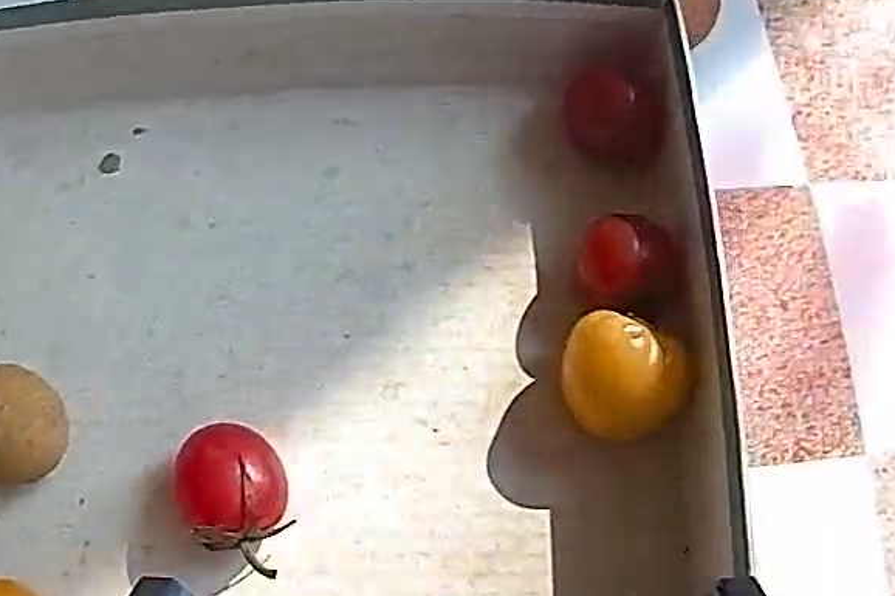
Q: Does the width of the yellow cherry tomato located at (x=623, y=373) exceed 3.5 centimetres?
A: Nope
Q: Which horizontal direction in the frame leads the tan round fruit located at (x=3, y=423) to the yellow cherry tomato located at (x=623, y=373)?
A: Right
